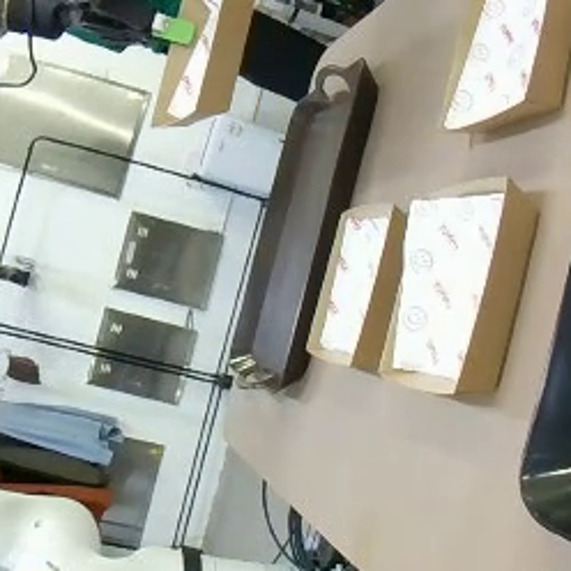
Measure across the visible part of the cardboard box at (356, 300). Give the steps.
True size ≈ 14.5 cm
Opposite edges: (340, 365), (380, 206)
Size in the image = √((380 - 340)² + (365 - 206)²) = 164 px
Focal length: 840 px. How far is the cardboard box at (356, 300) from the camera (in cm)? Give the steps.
Distance = focal length · true size / size in the image = 840 · 14.5 / 164 = 74.3 cm
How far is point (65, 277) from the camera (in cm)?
404.0
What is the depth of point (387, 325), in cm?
69.2
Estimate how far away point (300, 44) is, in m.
2.796
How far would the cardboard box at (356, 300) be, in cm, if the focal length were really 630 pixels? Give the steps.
Distance = focal length · true size / size in the image = 630 · 14.5 / 164 = 55.7 cm
